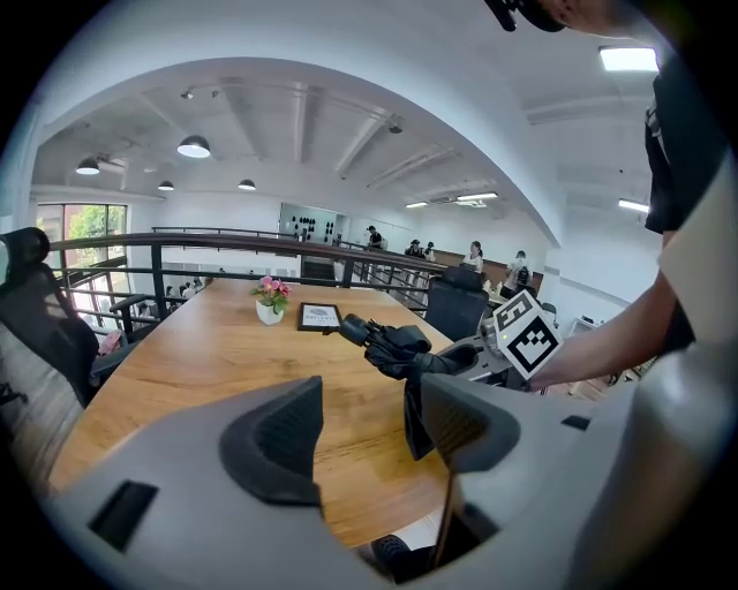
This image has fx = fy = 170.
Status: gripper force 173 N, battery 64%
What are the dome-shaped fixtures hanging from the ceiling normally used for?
Lighting the room
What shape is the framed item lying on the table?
The framed item is rectangular.
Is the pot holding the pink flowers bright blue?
No, the pot holding the pink flowers is white.
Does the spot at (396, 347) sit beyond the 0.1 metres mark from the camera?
yes
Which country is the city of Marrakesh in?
Marrakesh is in Morocco.
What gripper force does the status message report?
173 N
